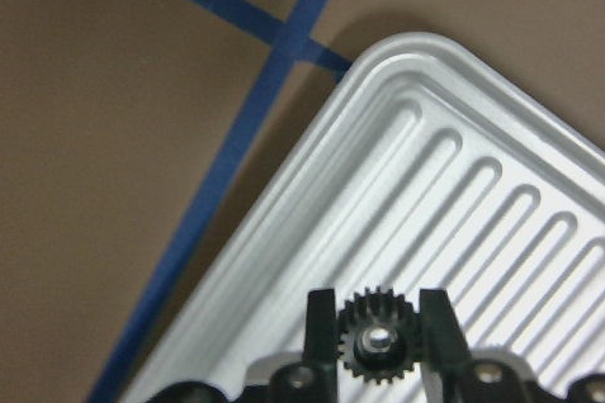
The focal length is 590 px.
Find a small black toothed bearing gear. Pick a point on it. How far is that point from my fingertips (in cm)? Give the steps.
Where the fingertips would meet: at (377, 328), depth: about 16.0 cm
Small black toothed bearing gear: at (379, 337), depth: about 14.0 cm
Forward = object depth - fingertip depth = 14.0 - 16.0 = -2.0 cm
Right of the fingertips: about -0.1 cm
Down from the fingertips: about -0.5 cm
Straight-line distance = sqrt(forward^2 + right^2 + down^2) = sqrt((-2.0)^2 + (-0.1)^2 + (-0.5)^2) = 2.1 cm
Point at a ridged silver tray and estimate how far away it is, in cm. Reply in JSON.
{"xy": [430, 176], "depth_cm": 23.0}
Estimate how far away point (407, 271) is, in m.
0.239
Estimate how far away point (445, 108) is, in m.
0.225
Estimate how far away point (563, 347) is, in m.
0.251
